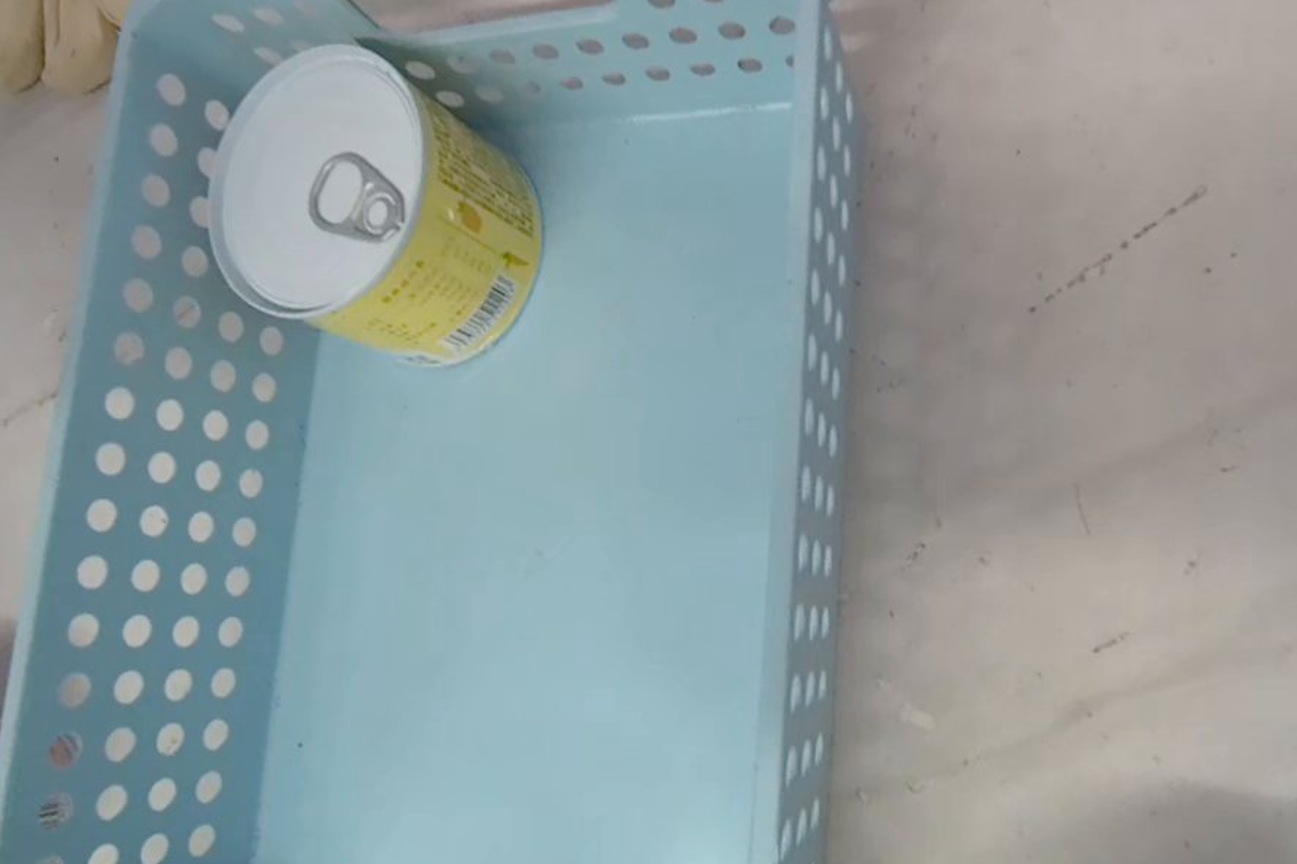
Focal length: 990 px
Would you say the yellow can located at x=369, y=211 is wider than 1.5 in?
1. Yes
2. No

1. Yes

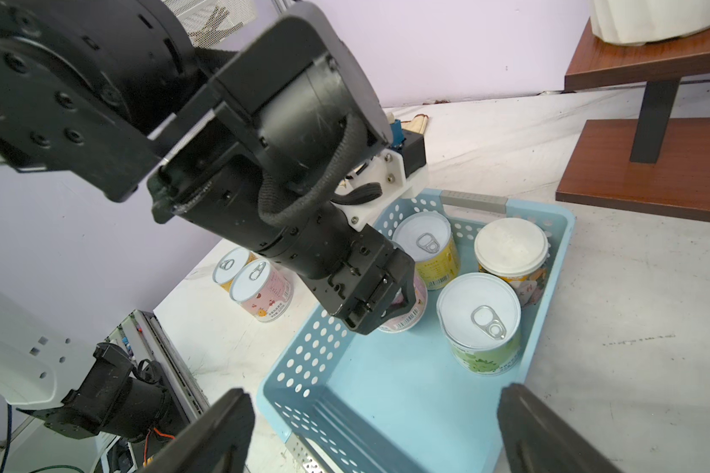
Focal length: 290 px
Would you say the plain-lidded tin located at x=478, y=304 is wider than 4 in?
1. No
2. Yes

1. No

